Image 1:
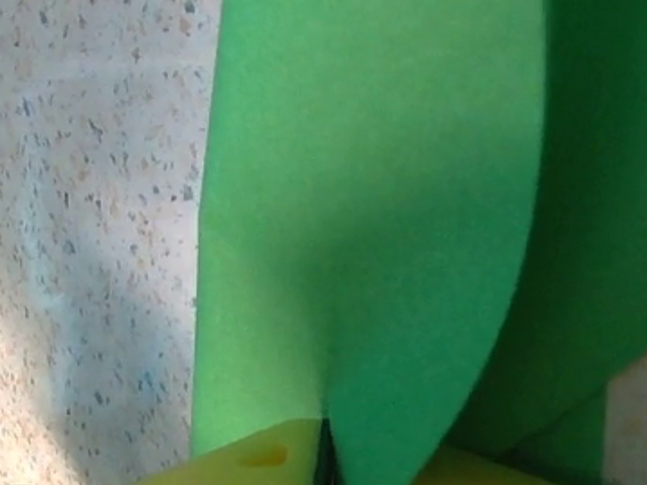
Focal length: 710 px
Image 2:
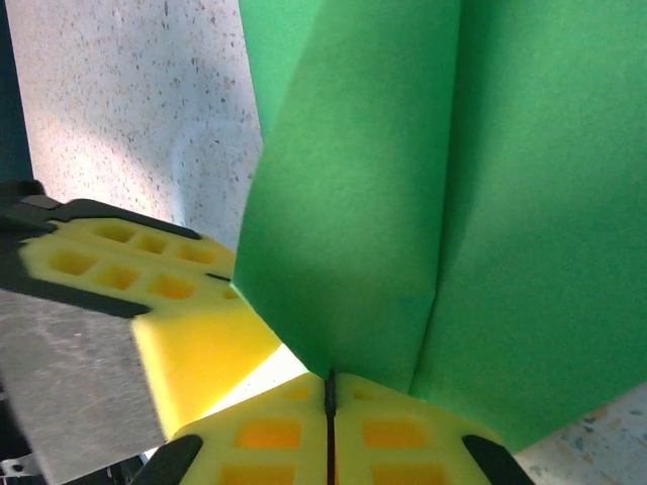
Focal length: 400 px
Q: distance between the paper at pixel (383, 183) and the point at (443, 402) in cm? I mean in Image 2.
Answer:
Approx. 5.0 cm
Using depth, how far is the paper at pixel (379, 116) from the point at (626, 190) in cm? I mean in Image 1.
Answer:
Approx. 3.0 cm
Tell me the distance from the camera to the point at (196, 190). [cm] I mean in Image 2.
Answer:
Approx. 16.5 cm
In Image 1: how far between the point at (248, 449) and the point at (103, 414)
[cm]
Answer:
Approx. 10.3 cm
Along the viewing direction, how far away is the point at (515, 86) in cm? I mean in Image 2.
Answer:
Approx. 6.5 cm
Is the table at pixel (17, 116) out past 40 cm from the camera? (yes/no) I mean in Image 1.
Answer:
No
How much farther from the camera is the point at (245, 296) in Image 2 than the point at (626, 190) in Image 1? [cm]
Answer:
2.4 cm
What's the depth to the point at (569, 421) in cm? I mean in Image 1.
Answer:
Approx. 7.5 cm
